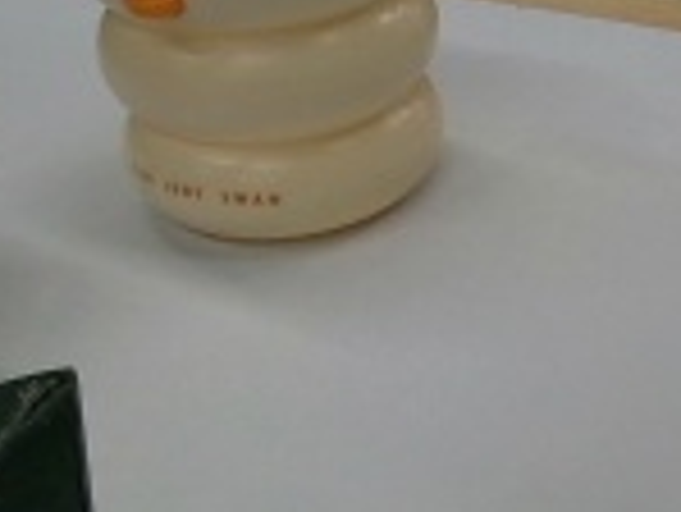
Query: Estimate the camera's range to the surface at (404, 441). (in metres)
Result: 0.230 metres
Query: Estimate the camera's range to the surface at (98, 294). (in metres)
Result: 0.297 metres
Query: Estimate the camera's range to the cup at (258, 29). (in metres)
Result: 0.271 metres
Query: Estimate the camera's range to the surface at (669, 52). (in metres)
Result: 0.398 metres
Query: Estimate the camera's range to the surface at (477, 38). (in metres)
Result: 0.430 metres
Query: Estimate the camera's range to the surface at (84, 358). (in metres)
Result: 0.271 metres
